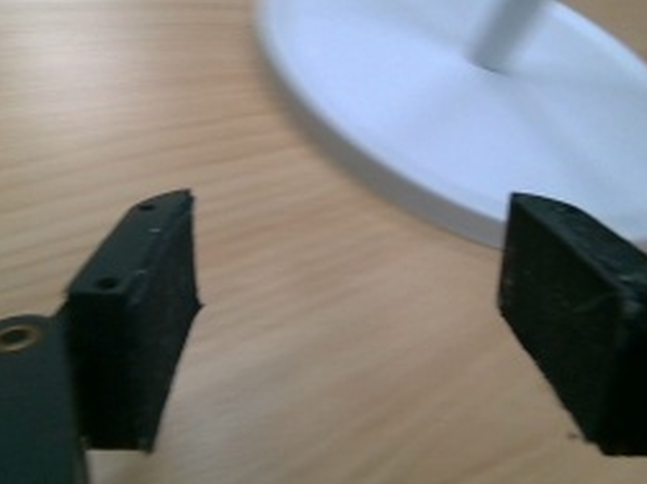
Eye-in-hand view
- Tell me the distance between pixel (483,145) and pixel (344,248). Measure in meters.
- 0.076 m
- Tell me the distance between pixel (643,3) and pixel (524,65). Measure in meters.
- 0.207 m
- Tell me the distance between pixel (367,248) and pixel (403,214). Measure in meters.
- 0.022 m
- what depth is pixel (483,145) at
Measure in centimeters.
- 21.2 cm
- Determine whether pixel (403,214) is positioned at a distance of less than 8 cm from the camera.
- No
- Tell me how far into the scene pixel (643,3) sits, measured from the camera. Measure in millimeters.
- 398 mm
